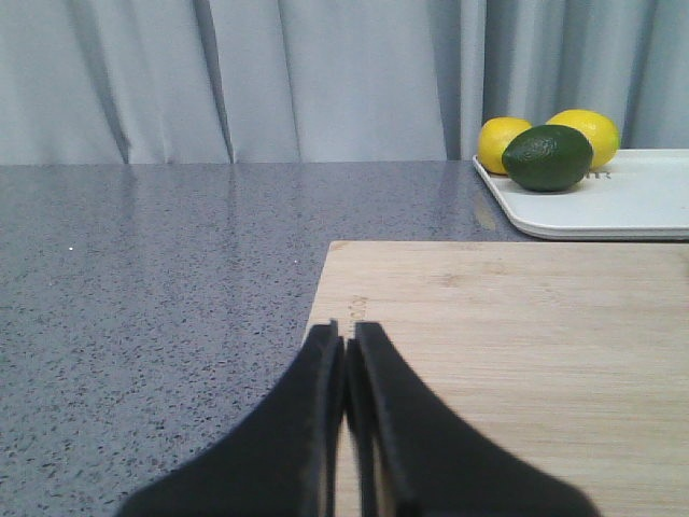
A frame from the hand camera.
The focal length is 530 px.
Operator: What's the camera's distance to the spot at 518,378?
Robot: around 9.3 inches
Operator: For this image, determine the depth of the spot at 563,296.
Robot: around 11.9 inches
Operator: Of the spot at 608,269 and the spot at 220,150, which one is farther from the camera?
Robot: the spot at 220,150
